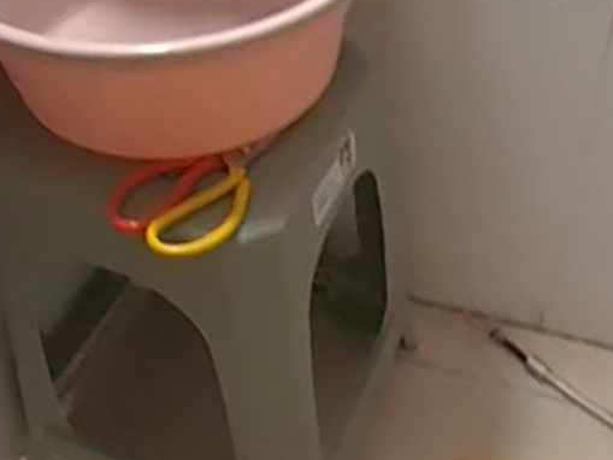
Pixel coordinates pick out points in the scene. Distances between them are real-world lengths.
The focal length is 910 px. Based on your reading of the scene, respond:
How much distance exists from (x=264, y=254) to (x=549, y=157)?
399mm

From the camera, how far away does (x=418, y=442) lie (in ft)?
3.643

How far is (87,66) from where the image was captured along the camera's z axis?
0.699 meters

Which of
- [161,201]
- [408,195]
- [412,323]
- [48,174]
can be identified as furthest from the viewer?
[412,323]

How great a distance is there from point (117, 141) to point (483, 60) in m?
0.371

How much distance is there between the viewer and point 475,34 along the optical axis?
88.2 centimetres

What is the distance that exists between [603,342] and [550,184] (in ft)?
0.929

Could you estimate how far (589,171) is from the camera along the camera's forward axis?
1.043 metres

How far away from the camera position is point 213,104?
794 millimetres

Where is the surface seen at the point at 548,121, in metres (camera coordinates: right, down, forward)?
(0.270, -0.121, 0.985)

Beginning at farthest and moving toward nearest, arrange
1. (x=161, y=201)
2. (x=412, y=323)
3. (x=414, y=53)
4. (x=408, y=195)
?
(x=412, y=323), (x=408, y=195), (x=414, y=53), (x=161, y=201)

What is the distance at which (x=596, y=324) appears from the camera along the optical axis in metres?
1.209

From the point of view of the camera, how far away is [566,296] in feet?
3.908

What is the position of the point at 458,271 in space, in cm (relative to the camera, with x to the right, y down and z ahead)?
(20.0, 5.5, 118.5)

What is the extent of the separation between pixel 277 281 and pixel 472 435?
428 millimetres

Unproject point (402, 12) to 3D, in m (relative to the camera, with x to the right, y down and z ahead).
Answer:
(0.093, -0.211, 0.864)

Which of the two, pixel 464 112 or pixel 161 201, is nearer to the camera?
pixel 161 201

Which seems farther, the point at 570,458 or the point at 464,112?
the point at 570,458

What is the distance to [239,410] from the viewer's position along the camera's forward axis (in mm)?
932

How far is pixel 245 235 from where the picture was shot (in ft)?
2.319

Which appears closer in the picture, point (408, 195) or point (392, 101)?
point (392, 101)

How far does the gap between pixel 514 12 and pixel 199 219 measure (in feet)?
1.250

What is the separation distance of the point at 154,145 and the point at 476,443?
1.875 ft
